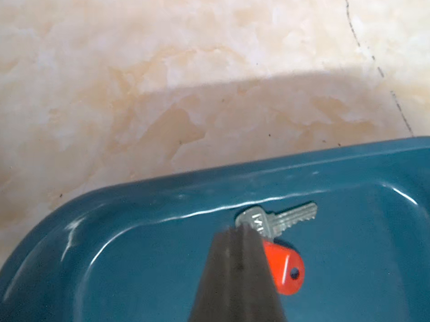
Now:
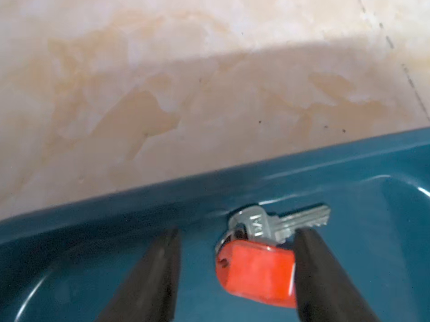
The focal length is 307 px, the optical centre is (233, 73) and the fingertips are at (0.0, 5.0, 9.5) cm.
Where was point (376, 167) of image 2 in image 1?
[363, 173]
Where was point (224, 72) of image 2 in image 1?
[241, 94]
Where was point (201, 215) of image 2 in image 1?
[219, 206]
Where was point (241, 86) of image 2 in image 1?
[255, 106]
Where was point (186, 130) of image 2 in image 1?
[211, 140]
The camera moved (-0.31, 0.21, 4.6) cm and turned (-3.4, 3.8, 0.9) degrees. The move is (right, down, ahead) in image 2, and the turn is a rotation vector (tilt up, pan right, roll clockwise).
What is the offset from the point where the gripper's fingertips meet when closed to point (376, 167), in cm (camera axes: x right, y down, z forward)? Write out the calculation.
Match in image 1: (363, 173)
Lens distortion: small
Without the rotation = (363, 173) rotated by (3.4, -3.8, -0.9) degrees = (339, 149)
Shift in x = 339 - 376 = -37 px
Pixels from centre = 339 - 233 = 106 px
Depth = (focal length * move right - pixels from centre * move ahead) / shift = (307 * (-0.31) - 106 * 4.6) / (-37) = (-95.17 - 487.6) / (-37) = -582.77 / (-37) = 15.8 cm
Right of the camera: about 7.4 cm
Down from the camera: about 4.6 cm
Offset = (right, down, depth) - fingertips = (7.4, 4.6, 15.8) - (0.0, 5.0, 9.5) = (7.4, -0.4, 6.3) cm
Between the fingers? no
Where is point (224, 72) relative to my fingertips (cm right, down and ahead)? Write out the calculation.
Match in image 1: (241, 94)
Lens distortion: small
Without the rotation = (241, 94) rotated by (3.4, -3.8, -0.9) degrees = (221, 76)
Shift in y = 76 - 72 = 4 px, too small to triangulate
Depth by eye: about 17.6 cm
Right of the camera = (x - centre x) * depth / focal length = (224 - 233) * 17.6 / 307 = -0.5 cm
Down from the camera = (y - centre y) * depth / focal length = (72 - 73) * 17.6 / 307 = -0.1 cm
Offset = (right, down, depth) - fingertips = (-0.5, -0.1, 17.6) - (0.0, 5.0, 9.5) = (-0.5, -5.1, 8.1) cm
Between the fingers? no
